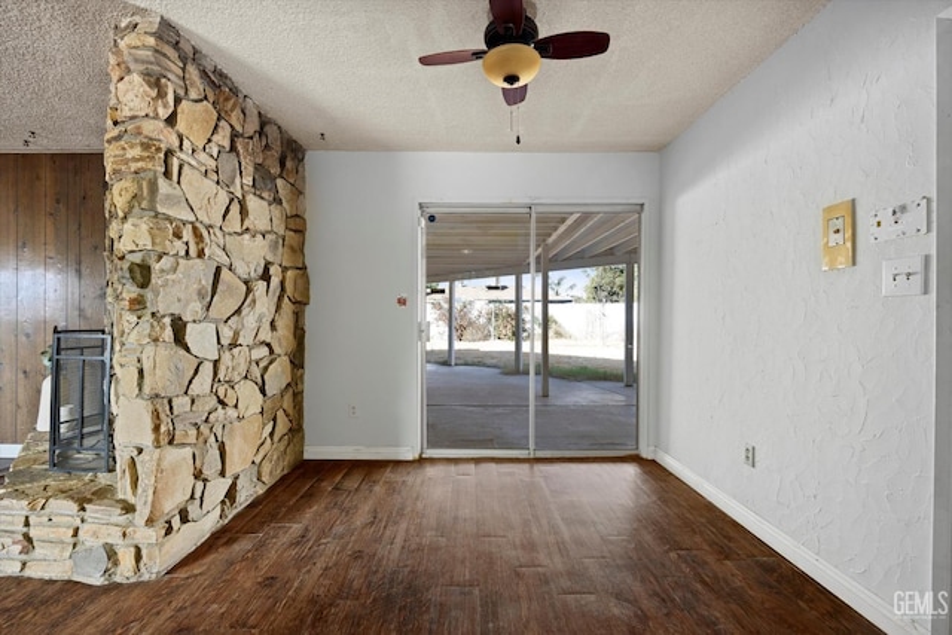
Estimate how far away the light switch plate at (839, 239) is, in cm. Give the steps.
Opposite edges: (838, 202), (838, 269)
Real size ≈ 29.6 cm
Apparent size = 269 - 202 = 67 px
Focal length ≈ 430 px
Depth = focal length × real size / apparent size = 430 × 29.6 / 67 = 190.0 cm
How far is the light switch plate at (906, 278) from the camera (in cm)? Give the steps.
Opposite edges: (881, 275), (926, 275)
Real size ≈ 16.5 cm
Apparent size = 926 - 881 = 45 px
Depth = focal length × real size / apparent size = 430 × 16.5 / 45 = 157.7 cm
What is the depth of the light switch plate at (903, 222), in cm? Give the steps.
Opposite edges: (869, 225), (929, 214)
Real size ≈ 23.1 cm
Apparent size = √((929 - 869)² + (225 - 214)²) = 61 px
Depth = focal length × real size / apparent size = 430 × 23.1 / 61 = 162.8 cm
